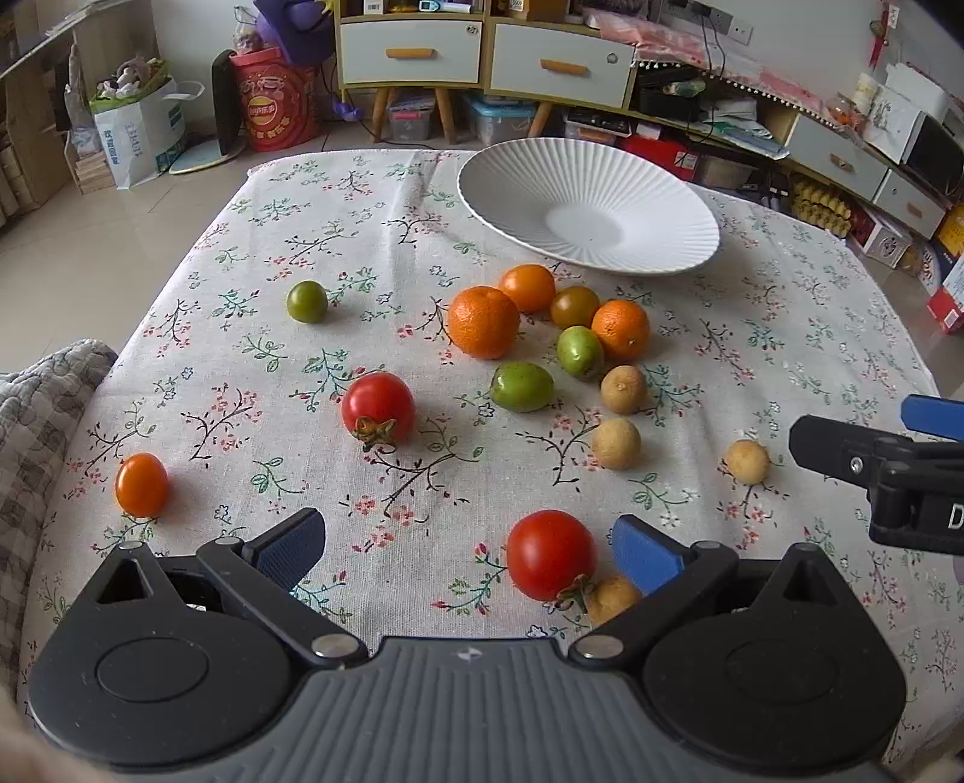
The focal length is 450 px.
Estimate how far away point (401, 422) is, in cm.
21.9
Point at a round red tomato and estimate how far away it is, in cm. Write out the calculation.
Pixel: (550, 555)
Edges: (510, 577), (588, 530)
Size in pixels = √((588 - 510)² + (577 - 530)²) = 91 px
Real size ≈ 3.8 cm
Distance = focal length · real size / size in pixels = 450 · 3.8 / 91 = 18.8 cm
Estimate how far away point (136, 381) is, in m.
0.25
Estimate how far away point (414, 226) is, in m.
0.33
